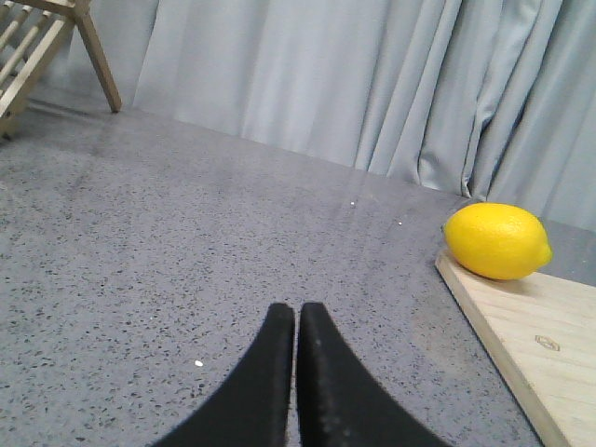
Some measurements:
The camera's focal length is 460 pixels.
In this image, the depth of the lemon is roughly 383 millimeters.
From the hand's current position, the lemon is to the right.
Laterally, the board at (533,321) lies away from the gripper tips by 183 millimeters to the right.
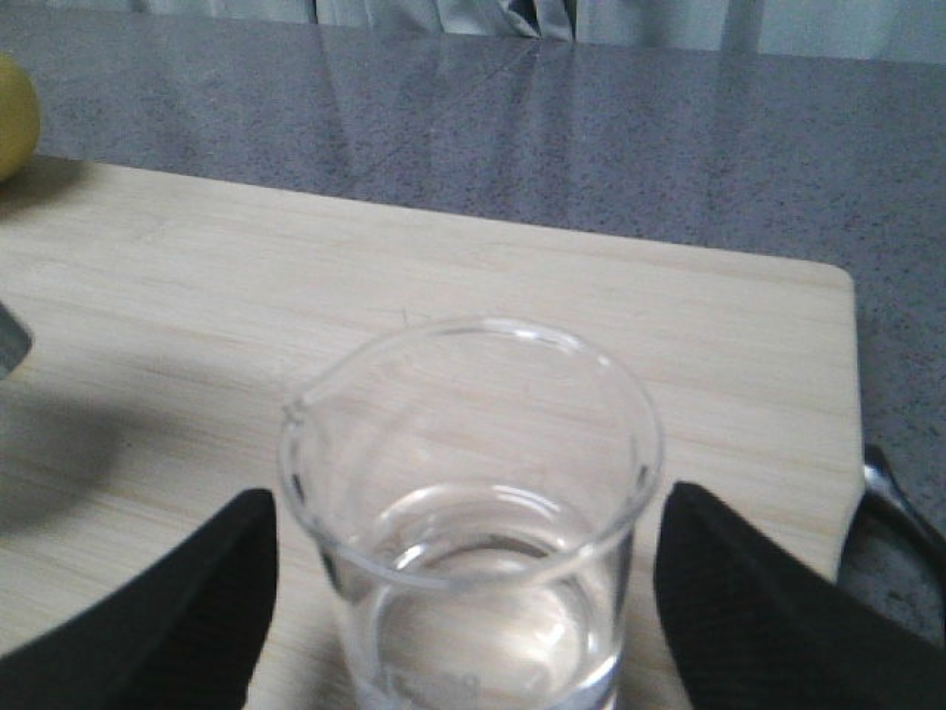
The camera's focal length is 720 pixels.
In this image, the depth of the lemon is roughly 292 millimeters.
From the hand's current position, the lemon is to the left.
